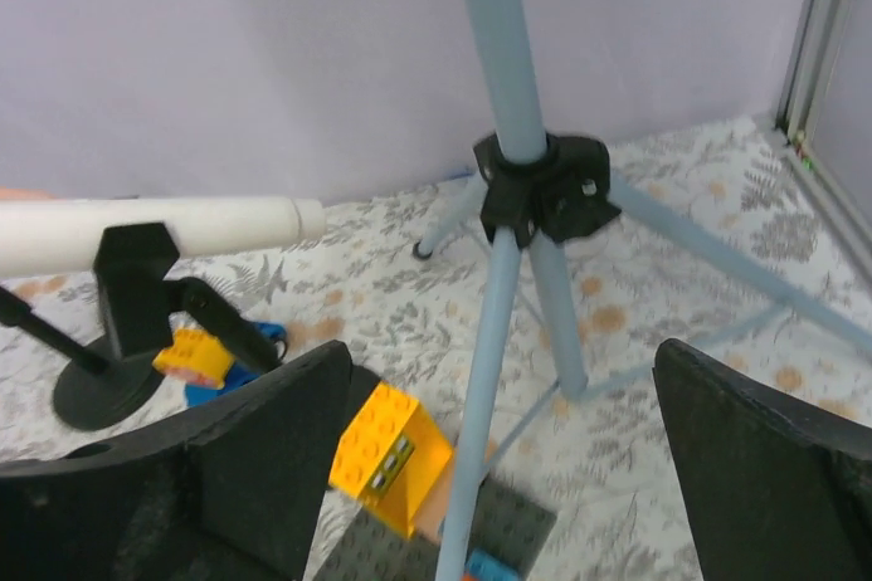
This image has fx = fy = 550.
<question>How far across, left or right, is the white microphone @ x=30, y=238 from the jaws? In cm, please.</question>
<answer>The side offset from the fingertips to the white microphone @ x=30, y=238 works out to 20.4 cm to the left.</answer>
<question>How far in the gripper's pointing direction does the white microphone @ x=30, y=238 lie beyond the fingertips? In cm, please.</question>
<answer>Projected onto the approach axis, the distance from the fingertips to the white microphone @ x=30, y=238 comes to 8.2 cm.</answer>
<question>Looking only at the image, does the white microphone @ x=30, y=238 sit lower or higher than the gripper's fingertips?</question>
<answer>The white microphone @ x=30, y=238 is higher in the image.</answer>
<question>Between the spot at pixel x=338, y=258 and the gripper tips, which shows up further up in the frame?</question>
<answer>The spot at pixel x=338, y=258 is further up in the frame.</answer>
